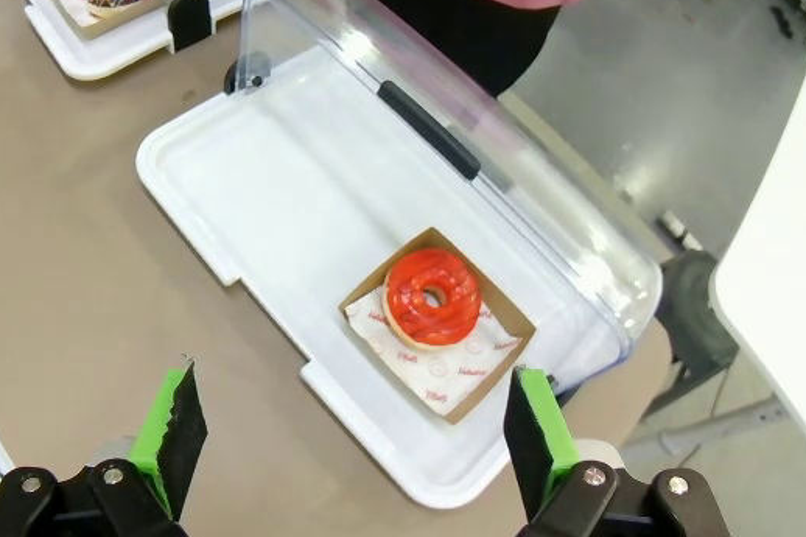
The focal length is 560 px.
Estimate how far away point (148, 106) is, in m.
0.587
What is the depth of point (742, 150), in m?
2.139
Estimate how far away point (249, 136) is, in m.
0.579
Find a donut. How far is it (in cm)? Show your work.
Pixel: (430, 287)
Edges: (415, 251), (447, 346)
Apparent size = sqrt((447 - 415)^2 + (346 - 251)^2) = 100 px
Physical size: about 9.1 cm
Depth = focal length * physical size / apparent size = 560 * 9.1 / 100 = 51.0 cm
